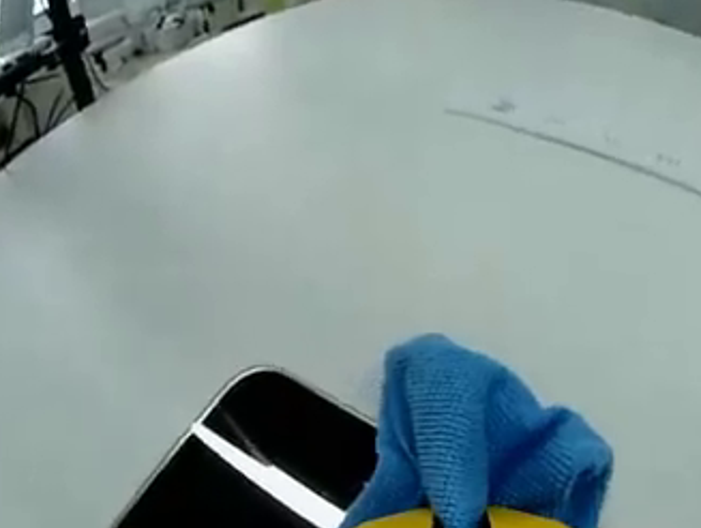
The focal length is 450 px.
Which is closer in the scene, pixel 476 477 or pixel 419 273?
pixel 476 477

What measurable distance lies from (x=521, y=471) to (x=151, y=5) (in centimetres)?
489.8

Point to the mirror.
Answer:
(228,514)

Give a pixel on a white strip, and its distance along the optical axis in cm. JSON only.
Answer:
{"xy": [646, 153], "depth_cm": 25.8}

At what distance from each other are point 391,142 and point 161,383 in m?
0.200

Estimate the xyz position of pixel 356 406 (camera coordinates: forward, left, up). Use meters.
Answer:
(0.155, -0.001, -0.050)

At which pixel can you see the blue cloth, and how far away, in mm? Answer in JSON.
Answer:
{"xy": [474, 445], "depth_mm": 104}

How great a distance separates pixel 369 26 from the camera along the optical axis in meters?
0.532

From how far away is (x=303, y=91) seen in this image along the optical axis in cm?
37.5

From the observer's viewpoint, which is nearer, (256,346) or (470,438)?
(470,438)

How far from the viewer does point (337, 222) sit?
0.233 meters

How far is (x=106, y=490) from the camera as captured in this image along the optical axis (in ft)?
0.463

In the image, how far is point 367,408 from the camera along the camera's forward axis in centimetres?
15.4

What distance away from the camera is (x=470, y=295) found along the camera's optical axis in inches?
7.31

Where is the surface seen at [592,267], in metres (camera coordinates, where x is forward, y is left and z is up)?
(0.188, -0.111, 0.000)

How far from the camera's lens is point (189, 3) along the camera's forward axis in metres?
3.303

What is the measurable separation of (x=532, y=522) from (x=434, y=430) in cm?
3.5

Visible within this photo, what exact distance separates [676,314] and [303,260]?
0.574ft

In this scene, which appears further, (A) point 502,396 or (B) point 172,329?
(B) point 172,329

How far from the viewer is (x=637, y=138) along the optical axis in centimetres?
27.3
